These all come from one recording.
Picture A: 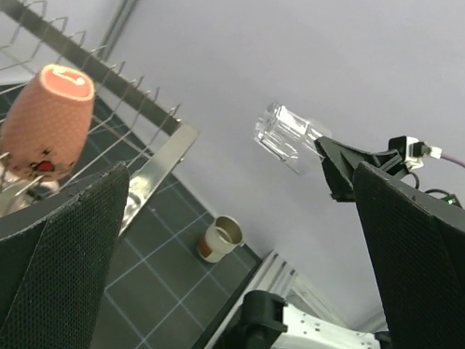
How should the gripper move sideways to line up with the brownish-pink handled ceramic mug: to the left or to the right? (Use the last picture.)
left

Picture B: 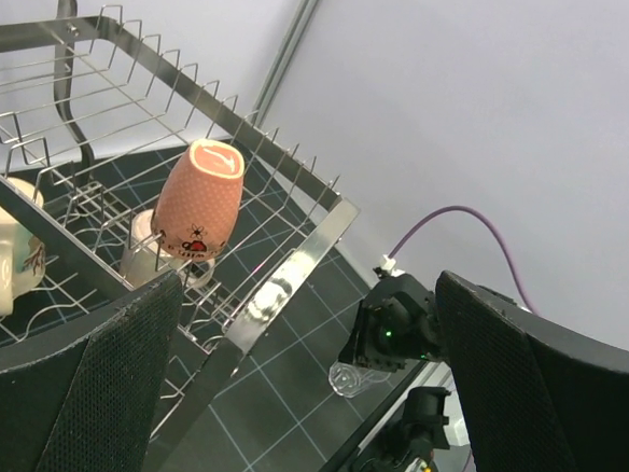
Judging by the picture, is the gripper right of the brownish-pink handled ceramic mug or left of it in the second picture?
right

